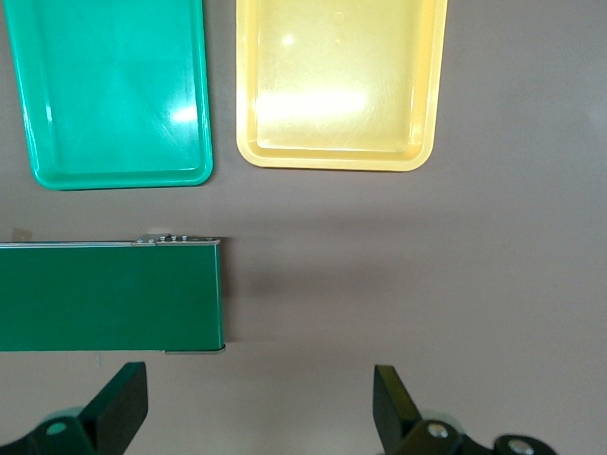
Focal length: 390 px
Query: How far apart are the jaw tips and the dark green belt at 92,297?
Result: Around 43.7 cm
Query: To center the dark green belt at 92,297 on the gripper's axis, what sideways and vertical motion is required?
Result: 25.1 cm left, 6.7 cm down
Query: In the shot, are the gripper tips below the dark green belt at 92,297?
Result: Yes
